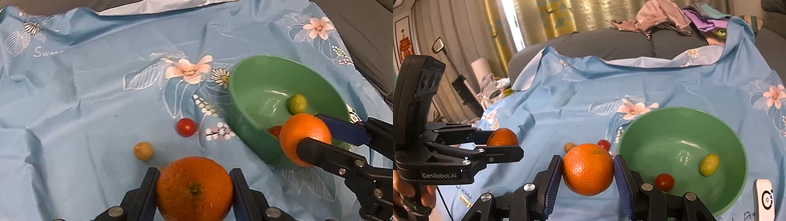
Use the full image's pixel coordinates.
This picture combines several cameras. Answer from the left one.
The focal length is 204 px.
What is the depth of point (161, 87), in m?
0.350
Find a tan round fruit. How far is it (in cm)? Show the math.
Location: (143, 150)
Opposite edges: (136, 144), (151, 158)
Span in the image = √((151 - 136)² + (158 - 144)²) = 21 px
True span ≈ 2.7 cm
Depth = focal length · true span / span in the image = 204 · 2.7 / 21 = 26.2 cm
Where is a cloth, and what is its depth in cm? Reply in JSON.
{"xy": [64, 105], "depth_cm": 27.9}
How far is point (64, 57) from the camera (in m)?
0.411
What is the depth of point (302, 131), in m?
0.138
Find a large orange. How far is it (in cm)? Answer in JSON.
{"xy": [194, 204], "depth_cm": 8.8}
